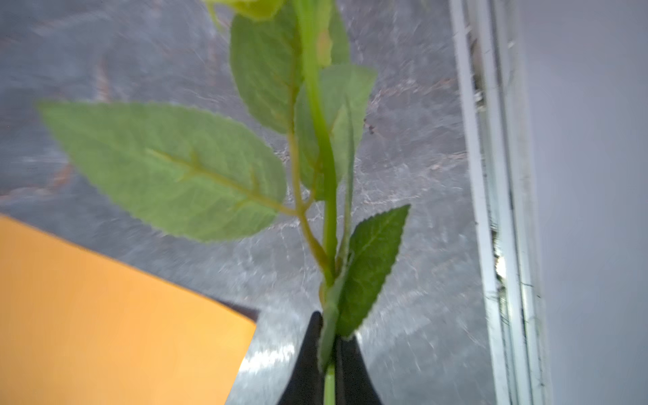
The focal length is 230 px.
**Question:** Pixel (136, 387) farther than pixel (318, 320) by? Roughly is fine. Say it as you would aloud.
**Answer:** Seven centimetres.

**Question:** At what distance from the camera does pixel (399, 277) appear? Roughly is fine. Say it as you would aloud.
**Answer:** Sixteen centimetres.

**Question:** What's the depth to pixel (73, 208)? Roughly is fine. Say it as you would aloud.
**Answer:** Fourteen centimetres.

**Question:** Distance, pixel (422, 340) to pixel (136, 387)? Roughly is fine. Say it as you would aloud.
**Answer:** Twenty-one centimetres.

**Question:** distance pixel (399, 277) and pixel (141, 286)
Roughly is fine. Say it as you would aloud.
**Answer:** Eighteen centimetres.

**Question:** Could you tell me how far apart pixel (73, 208) and pixel (419, 336) really are? Roughly is fine. Say it as you would aloud.
**Answer:** Twenty-five centimetres.

**Question:** Is pixel (422, 340) in excess of 40 centimetres from the lens?
**Answer:** No.

**Question:** Let me know the depth of pixel (141, 286). Roughly is fine. Say it as you would aloud.
**Answer:** Fifteen centimetres.

